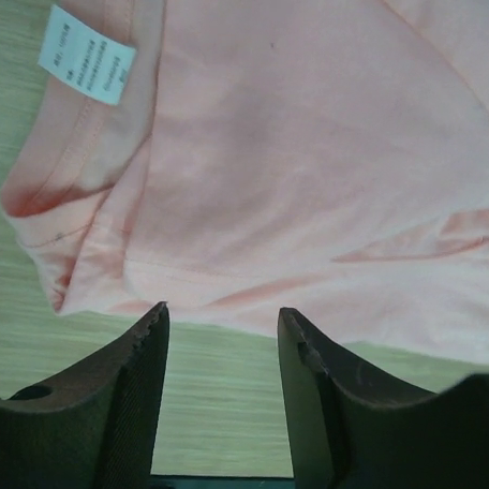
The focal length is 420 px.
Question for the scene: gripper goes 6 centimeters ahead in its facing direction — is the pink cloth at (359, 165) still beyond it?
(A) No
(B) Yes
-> (B) Yes
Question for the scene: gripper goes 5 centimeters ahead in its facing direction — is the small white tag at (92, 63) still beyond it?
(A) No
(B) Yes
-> (B) Yes
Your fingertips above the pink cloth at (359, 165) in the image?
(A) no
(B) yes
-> (A) no
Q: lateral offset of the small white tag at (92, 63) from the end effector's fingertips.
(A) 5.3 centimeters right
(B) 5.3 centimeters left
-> (B) 5.3 centimeters left
